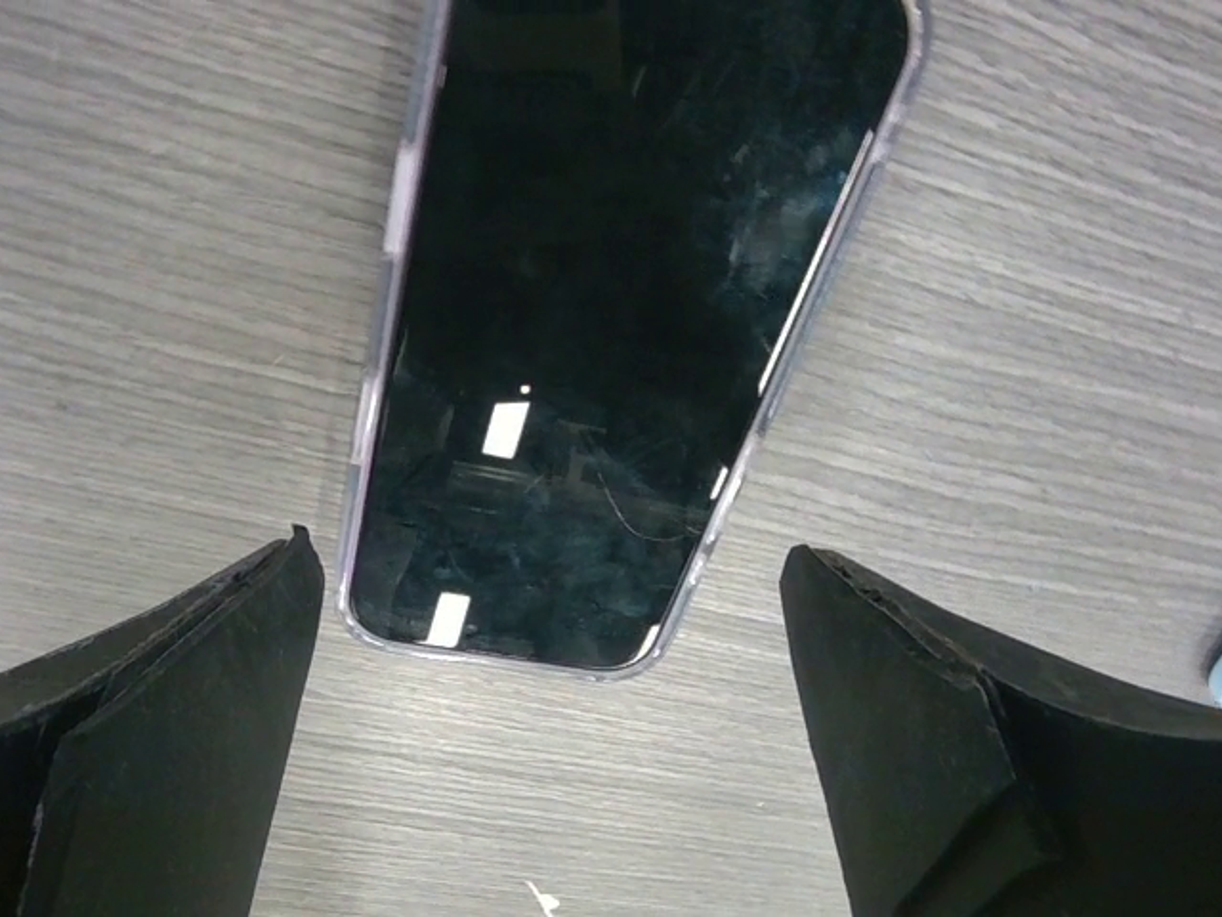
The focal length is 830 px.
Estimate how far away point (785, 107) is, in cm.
12.8
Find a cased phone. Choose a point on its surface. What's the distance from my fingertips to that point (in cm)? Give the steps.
Where the fingertips would meet: at (554, 563), depth ≈ 14.9 cm
Cased phone: at (642, 148), depth ≈ 13.0 cm
Ahead = object depth - fingertip depth = 13.0 - 14.9 = -1.9 cm
Right of the fingertips ≈ 1.4 cm
Down from the fingertips ≈ -6.8 cm
Straight-line distance = sqrt(ahead^2 + right^2 + down^2) = sqrt((-1.9)^2 + 1.4^2 + (-6.8)^2) = 7.2 cm
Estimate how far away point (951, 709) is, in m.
0.087
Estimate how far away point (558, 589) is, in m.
0.177
